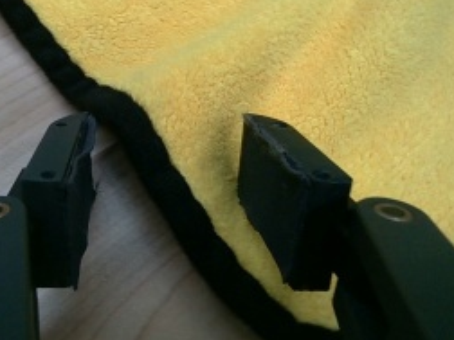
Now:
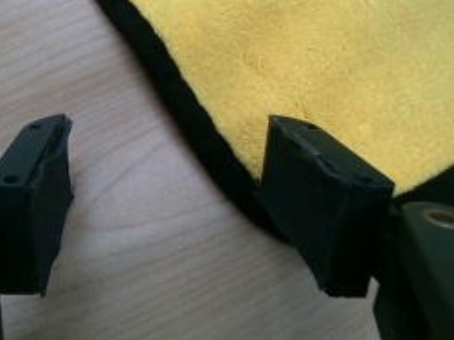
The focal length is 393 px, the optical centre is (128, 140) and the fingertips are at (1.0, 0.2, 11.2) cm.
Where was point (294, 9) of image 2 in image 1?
[281, 77]
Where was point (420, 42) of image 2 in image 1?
[403, 97]
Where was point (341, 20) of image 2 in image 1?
[320, 84]
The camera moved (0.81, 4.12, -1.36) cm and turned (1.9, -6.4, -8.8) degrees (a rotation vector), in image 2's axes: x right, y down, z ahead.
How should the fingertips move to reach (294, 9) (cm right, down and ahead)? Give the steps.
Match in image 1: (281, 77)
Lens distortion: small
With the camera's turn undone = (281, 77) rotated by (-1.9, 6.4, 8.8) degrees = (341, 116)
Parallax in y = 116 - 9 = 107 px
Pixels from centre = 116 - 140 = -24 px
Depth = (focal length * move down - pixels from centre * move ahead) / parallax = (393 * 4.12 - (-24) * (-1.36)) / 107 = (1619.16 - 32.64) / 107 = 1586.52 / 107 = 14.8 cm
Right of the camera = (x - centre x) * depth / focal length = (294 - 128) * 14.8 / 393 = 6.3 cm
Down from the camera = (y - centre y) * depth / focal length = (9 - 140) * 14.8 / 393 = -4.9 cm
Offset = (right, down, depth) - fingertips = (6.3, -4.9, 14.8) - (1.0, 0.2, 11.2) = (5.3, -5.1, 3.6) cm
Would the fingertips close on that exact spot? no
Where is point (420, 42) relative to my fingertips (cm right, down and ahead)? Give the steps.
Match in image 1: (403, 97)
Lens distortion: small
With the camera's turn undone = (403, 97) rotated by (-1.9, 6.4, 8.8) degrees = (476, 157)
Parallax in y = 157 - 42 = 115 px
Pixels from centre = 157 - 140 = 17 px
Depth = (focal length * move down - pixels from centre * move ahead) / parallax = (393 * 4.12 - 17 * (-1.36)) / 115 = (1619.16 - (-23.12)) / 115 = 1642.28 / 115 = 14.3 cm
Right of the camera: about 10.8 cm
Down from the camera: about -3.6 cm
Offset = (right, down, depth) - fingertips = (10.8, -3.6, 14.3) - (1.0, 0.2, 11.2) = (9.8, -3.8, 3.1) cm
Would the fingertips close on that exact spot? no
